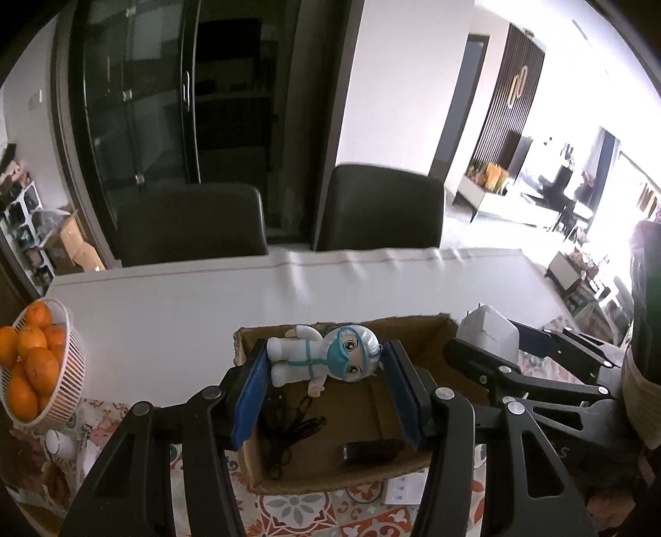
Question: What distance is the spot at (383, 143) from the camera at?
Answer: 119.4cm

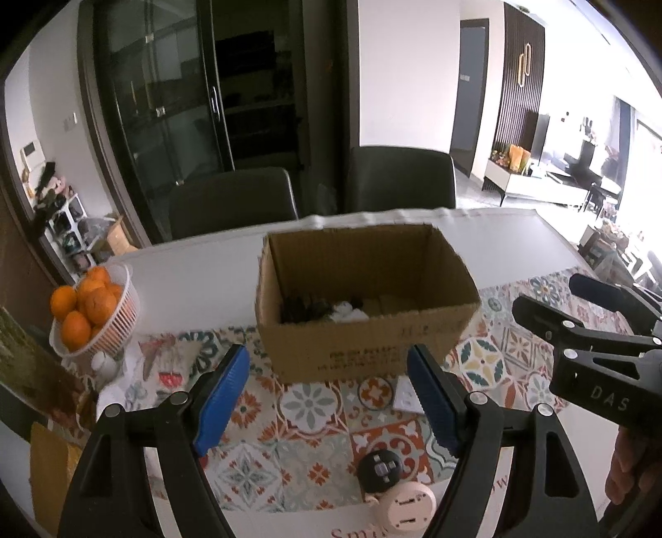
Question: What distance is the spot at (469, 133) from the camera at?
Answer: 257.9cm

